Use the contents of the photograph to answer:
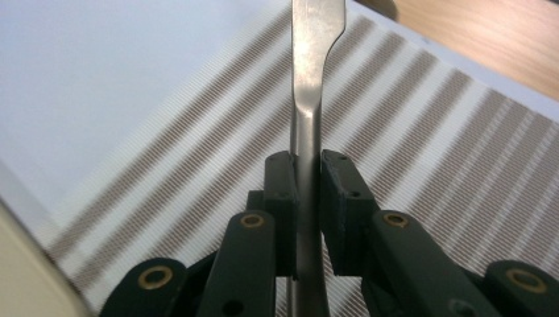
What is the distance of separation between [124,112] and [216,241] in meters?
0.102

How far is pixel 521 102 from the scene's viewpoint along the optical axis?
0.538 feet

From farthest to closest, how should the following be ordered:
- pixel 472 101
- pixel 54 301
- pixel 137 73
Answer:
1. pixel 137 73
2. pixel 472 101
3. pixel 54 301

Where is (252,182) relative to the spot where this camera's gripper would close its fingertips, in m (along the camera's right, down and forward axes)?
(-0.024, 0.007, 0.047)

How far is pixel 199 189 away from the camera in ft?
0.528

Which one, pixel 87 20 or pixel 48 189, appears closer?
pixel 48 189

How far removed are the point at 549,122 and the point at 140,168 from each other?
0.765 feet

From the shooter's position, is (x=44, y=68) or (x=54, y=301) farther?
(x=44, y=68)

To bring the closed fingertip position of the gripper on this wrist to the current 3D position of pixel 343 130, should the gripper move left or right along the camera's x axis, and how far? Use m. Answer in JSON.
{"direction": "right", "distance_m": 0.028}

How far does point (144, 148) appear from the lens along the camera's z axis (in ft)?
0.564

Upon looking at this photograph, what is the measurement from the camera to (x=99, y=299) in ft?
0.472

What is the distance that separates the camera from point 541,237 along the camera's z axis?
139 mm

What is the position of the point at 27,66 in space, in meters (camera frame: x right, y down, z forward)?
(-0.176, -0.064, 0.199)

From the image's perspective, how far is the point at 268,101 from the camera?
17.6 centimetres

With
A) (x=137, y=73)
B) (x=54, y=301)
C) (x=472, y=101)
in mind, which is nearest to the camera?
(x=54, y=301)

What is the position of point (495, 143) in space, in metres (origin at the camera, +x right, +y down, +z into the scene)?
(0.119, -0.008, 0.157)

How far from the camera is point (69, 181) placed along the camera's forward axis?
168 mm

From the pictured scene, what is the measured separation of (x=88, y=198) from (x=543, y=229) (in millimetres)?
241

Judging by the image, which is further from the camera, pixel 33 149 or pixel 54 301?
pixel 33 149

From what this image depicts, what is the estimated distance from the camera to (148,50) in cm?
19.6

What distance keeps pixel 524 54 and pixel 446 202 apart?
121 millimetres

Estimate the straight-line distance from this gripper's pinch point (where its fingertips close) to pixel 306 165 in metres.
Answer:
0.012

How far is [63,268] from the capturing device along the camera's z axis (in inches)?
5.87

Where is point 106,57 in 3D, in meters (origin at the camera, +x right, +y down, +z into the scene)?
(-0.120, -0.070, 0.197)

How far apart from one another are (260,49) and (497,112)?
0.484 ft

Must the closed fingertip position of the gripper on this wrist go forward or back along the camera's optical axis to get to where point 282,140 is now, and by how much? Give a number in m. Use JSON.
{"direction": "forward", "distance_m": 0.055}

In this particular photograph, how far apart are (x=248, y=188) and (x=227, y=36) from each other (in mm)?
108
